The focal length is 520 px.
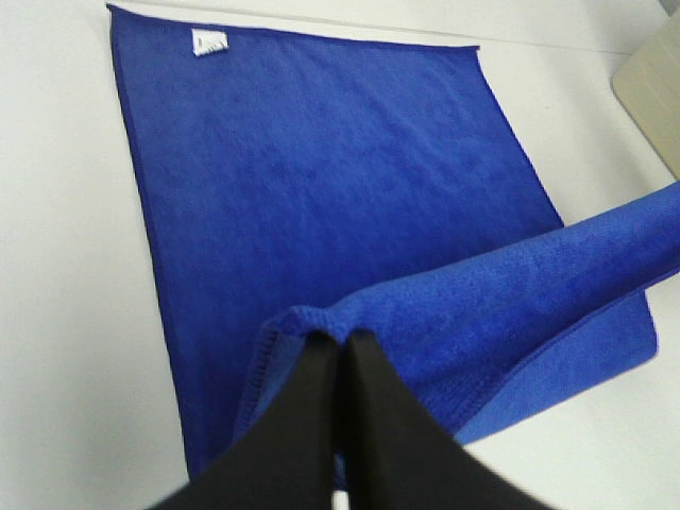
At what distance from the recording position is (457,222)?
0.42m

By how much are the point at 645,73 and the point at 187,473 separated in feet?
1.93

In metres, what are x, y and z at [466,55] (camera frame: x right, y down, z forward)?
(0.129, -0.177, 0.529)

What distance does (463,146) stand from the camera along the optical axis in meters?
0.46

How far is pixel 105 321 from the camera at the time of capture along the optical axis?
28.8 cm

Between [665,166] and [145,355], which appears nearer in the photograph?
[145,355]

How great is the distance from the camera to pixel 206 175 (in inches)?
13.83

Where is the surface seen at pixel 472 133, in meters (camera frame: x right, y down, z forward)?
(0.122, -0.089, 0.476)

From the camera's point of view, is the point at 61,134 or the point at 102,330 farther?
the point at 61,134

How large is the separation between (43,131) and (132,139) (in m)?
0.05

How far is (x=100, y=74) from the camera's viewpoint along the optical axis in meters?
0.36

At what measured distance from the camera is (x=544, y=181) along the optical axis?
487 millimetres

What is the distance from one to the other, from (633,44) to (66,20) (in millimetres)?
661

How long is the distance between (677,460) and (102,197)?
44.6cm

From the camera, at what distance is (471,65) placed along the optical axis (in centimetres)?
52.4

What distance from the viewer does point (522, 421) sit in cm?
35.8

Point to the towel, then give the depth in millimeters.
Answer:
(340, 181), 393 millimeters

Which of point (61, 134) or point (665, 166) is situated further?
point (665, 166)
